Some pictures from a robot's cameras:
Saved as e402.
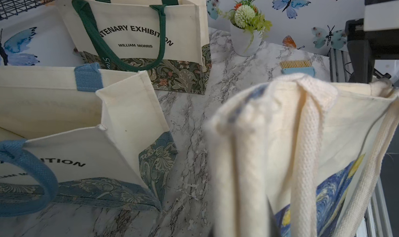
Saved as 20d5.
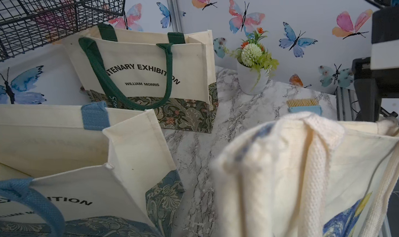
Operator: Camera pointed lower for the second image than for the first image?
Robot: no
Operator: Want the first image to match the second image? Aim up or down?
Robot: up
